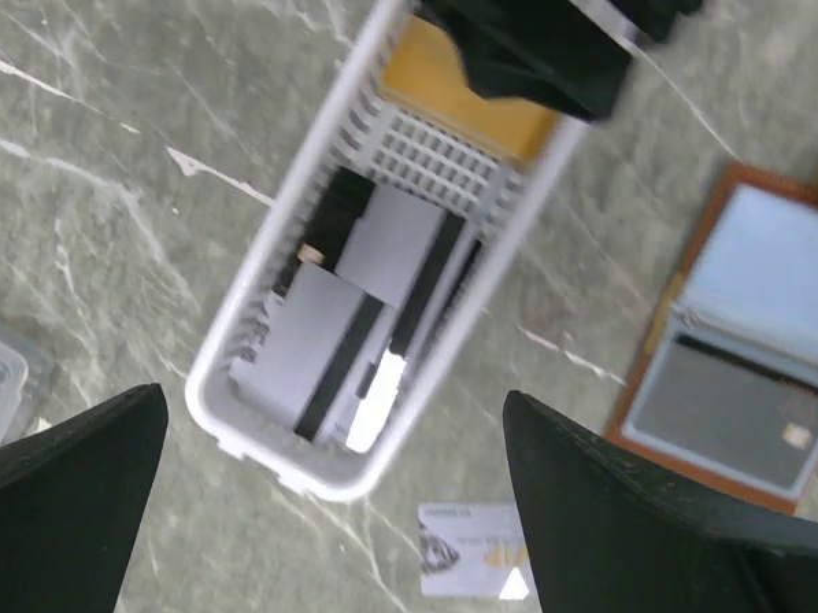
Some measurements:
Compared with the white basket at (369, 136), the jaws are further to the left in the image.
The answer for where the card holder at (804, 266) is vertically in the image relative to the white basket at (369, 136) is down.
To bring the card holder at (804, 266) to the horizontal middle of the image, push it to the left.
